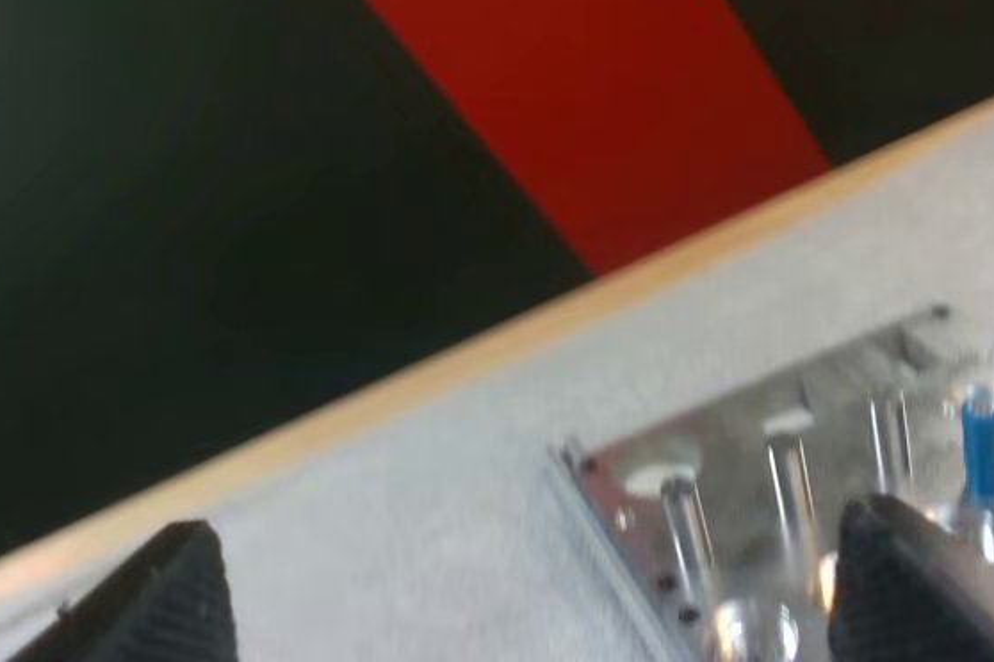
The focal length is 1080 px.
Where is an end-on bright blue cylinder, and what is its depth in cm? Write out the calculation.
Pixel: (985, 404)
Endpoints: (985, 387), (985, 499)
Span in pixels = 499 - 387 = 112 px
True span: about 5.3 cm
Depth = focal length * true span / span in pixels = 1080 * 5.3 / 112 = 51.1 cm
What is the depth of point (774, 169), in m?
1.26
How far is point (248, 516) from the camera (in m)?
0.74
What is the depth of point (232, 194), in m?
1.06
